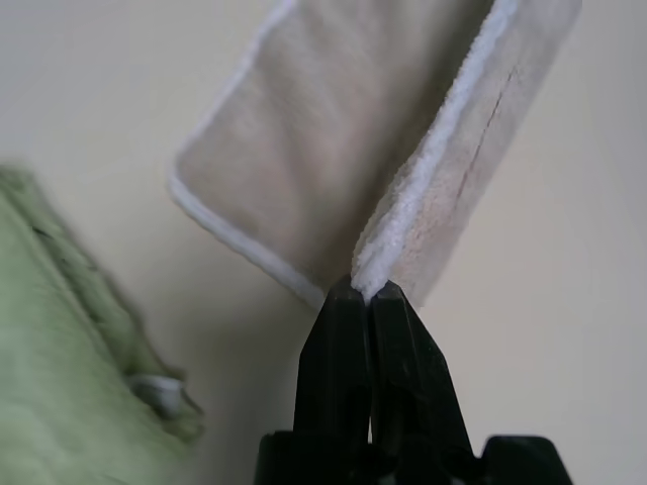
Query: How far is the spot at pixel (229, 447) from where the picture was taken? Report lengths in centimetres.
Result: Somewhere near 18.2cm.
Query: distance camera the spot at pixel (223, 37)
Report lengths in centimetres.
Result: Close to 23.5cm.
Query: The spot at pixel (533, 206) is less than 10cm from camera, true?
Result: nope
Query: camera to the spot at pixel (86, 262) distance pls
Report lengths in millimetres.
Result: 191mm, roughly.
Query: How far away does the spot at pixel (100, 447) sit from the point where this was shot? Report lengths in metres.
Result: Approximately 0.143m.
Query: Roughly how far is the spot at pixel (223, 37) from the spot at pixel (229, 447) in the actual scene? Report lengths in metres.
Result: Roughly 0.223m.
